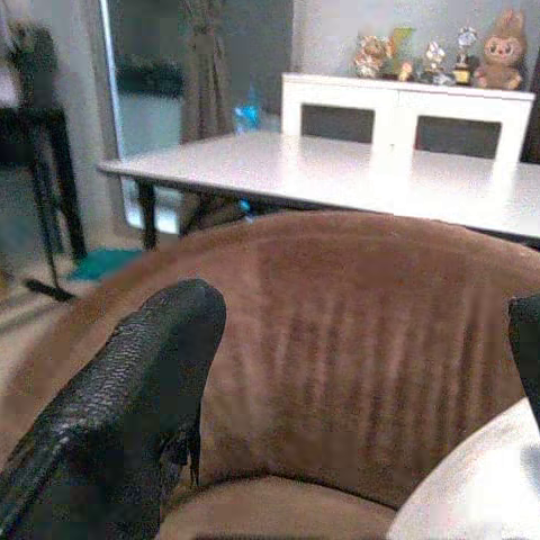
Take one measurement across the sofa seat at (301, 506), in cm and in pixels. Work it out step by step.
Real size ~ 28.8 cm
Edge pixels: (174, 508), (386, 506)
Apparent size = sqrt((386 - 174)**2 + (508 - 506)**2) = 212 px
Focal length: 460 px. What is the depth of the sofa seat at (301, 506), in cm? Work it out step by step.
Distance from the camera = focal length * real size / apparent size = 460 * 28.8 / 212 = 62.5 cm
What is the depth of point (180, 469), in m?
0.075
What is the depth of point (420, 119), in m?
1.264
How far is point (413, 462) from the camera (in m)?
0.598
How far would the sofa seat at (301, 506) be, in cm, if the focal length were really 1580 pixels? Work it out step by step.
Distance from the camera = focal length * real size / apparent size = 1580 * 28.8 / 212 = 214.6 cm
